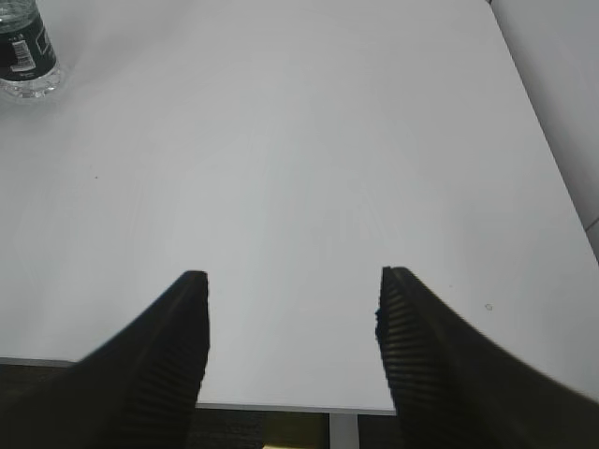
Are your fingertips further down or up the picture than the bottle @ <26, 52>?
The fingertips are further down in the picture.
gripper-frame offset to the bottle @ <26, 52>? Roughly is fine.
Move 0.23 m left, 0.03 m up and 0.32 m forward.
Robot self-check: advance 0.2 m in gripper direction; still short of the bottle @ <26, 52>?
yes
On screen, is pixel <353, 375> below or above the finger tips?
Pixel <353, 375> appears below the finger tips in the 2D image.
